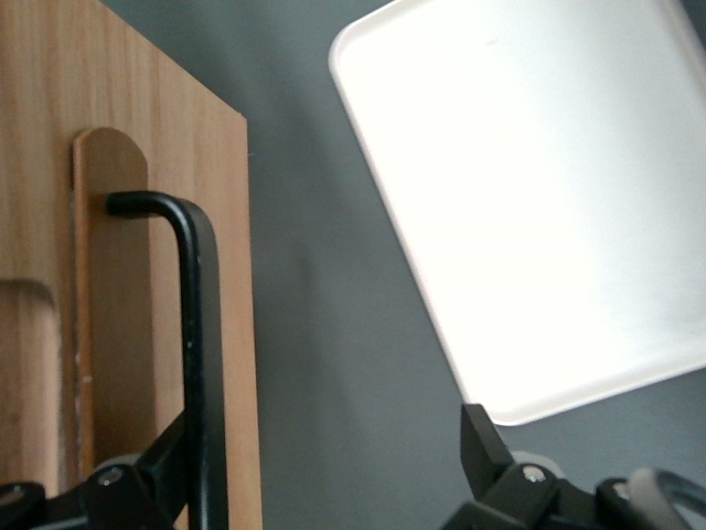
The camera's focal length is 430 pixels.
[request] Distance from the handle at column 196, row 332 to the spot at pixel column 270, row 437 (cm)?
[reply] 33.8
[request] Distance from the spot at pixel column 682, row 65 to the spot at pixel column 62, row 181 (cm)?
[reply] 43.2
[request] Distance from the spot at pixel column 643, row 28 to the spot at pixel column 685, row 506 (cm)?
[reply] 35.6
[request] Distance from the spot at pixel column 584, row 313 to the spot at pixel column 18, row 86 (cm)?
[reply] 38.5
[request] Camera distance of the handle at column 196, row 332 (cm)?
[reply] 12.6
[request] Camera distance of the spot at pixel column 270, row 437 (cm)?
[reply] 42.4
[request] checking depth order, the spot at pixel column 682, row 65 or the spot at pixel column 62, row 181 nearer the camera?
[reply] spot at pixel column 62, row 181
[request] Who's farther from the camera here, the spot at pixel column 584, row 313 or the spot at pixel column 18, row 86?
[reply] spot at pixel column 584, row 313
